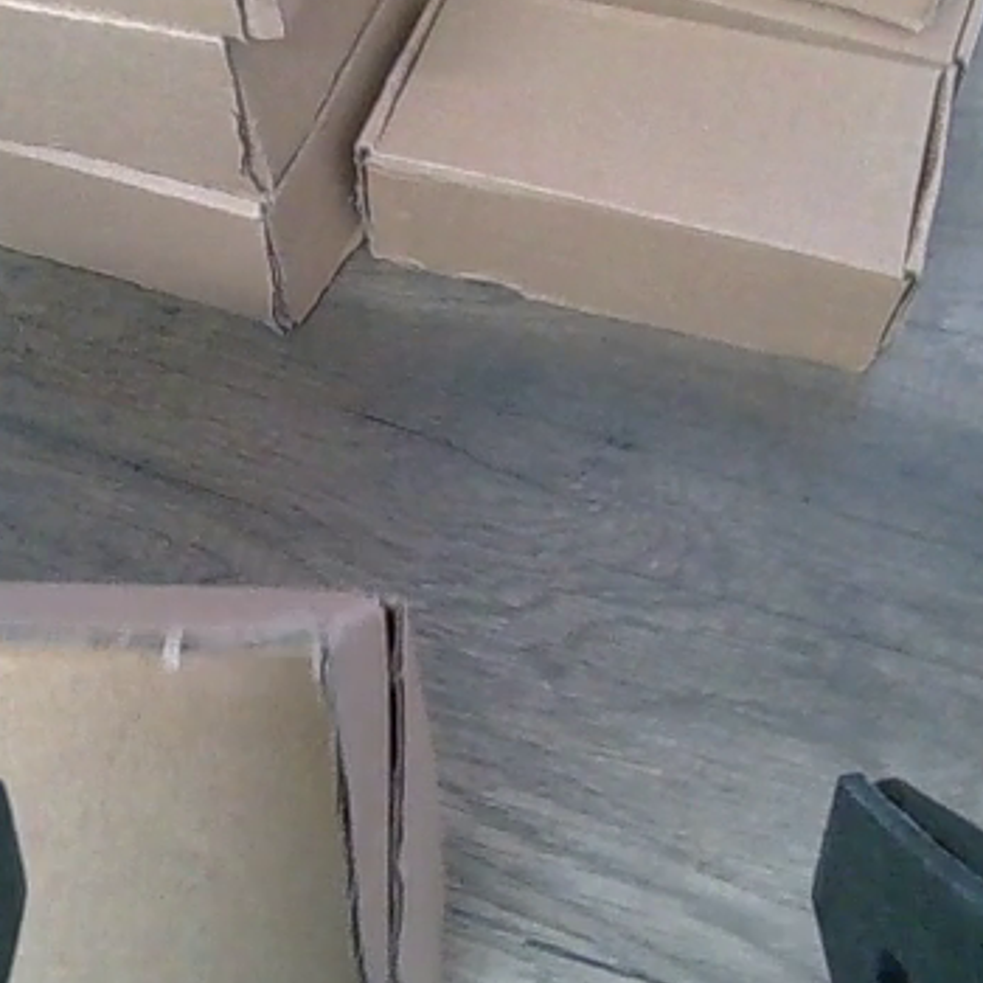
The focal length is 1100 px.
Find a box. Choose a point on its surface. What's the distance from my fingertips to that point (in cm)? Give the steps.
Where the fingertips would meet: pixel (420, 844), depth ~ 9.5 cm
Box: pixel (678, 175), depth ~ 35.1 cm
Ahead = object depth - fingertip depth = 35.1 - 9.5 = 25.6 cm
Right of the fingertips ~ 8.7 cm
Down from the fingertips ~ -12.2 cm
Total distance = sqrt(ahead**2 + right**2 + down**2) = sqrt(25.6**2 + 8.7**2 + (-12.2)**2) = 29.7 cm
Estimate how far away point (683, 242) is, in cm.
34.8
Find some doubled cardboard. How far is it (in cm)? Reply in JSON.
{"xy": [203, 110], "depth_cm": 31.4}
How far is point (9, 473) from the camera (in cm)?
37.2
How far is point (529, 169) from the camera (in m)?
0.356
